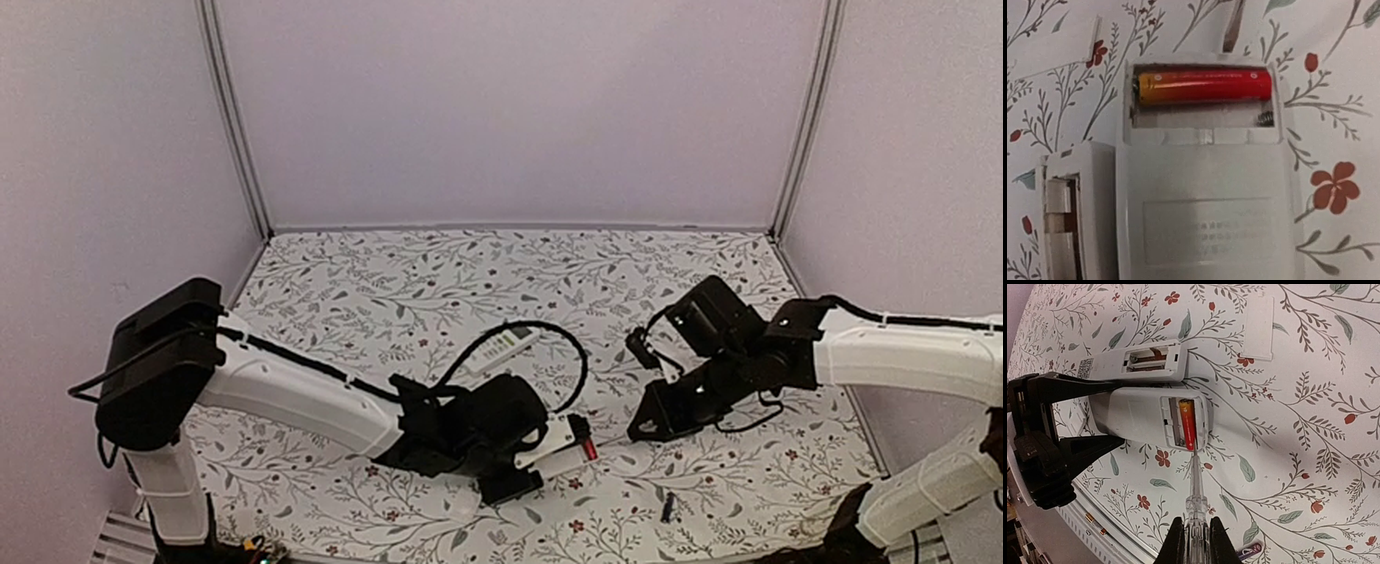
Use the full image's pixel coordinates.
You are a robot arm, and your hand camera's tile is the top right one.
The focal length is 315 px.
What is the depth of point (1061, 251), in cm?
10.8
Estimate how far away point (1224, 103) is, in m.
0.099
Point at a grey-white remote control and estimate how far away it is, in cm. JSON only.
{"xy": [1205, 263], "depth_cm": 8.4}
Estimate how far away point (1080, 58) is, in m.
0.140
